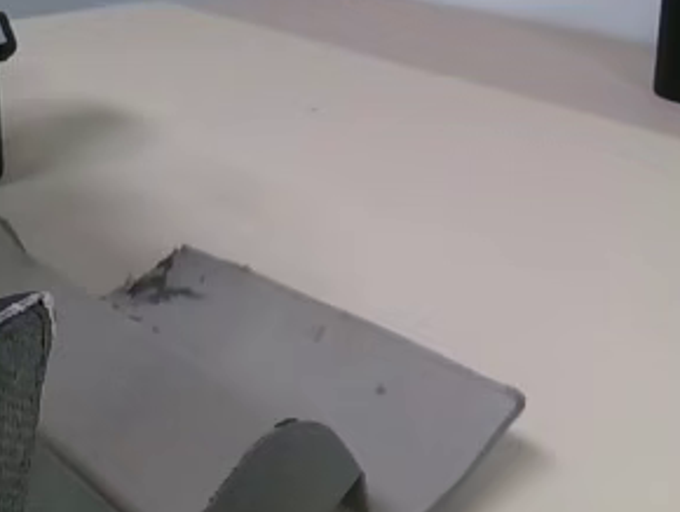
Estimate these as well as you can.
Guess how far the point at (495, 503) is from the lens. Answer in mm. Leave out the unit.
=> 234
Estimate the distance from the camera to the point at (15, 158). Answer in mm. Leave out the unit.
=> 469
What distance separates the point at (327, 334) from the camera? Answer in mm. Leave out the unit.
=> 288
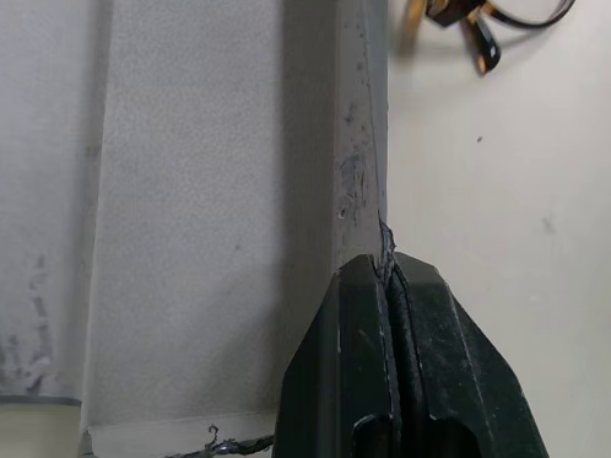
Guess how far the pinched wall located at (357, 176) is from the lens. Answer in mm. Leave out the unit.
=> 106
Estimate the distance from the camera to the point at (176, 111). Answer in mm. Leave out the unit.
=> 119
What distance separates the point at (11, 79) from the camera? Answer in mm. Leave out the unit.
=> 124
